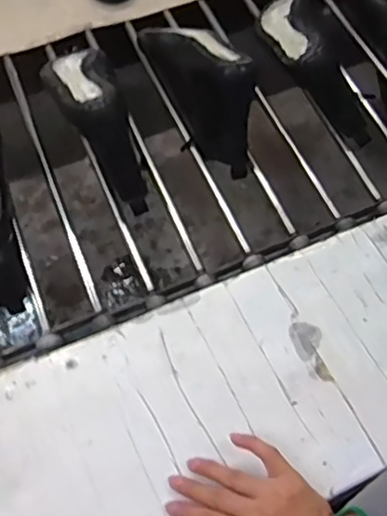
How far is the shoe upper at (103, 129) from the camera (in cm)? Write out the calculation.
Endpoints: (51, 60), (147, 211)
True span ≈ 20.5 cm
Span in the image = √((147 − 51)² + (211 − 60)²) = 179 px
Focal length ≈ 600 px
Depth = focal length × true span / span in the image = 600 × 20.5 / 179 = 68.7 cm
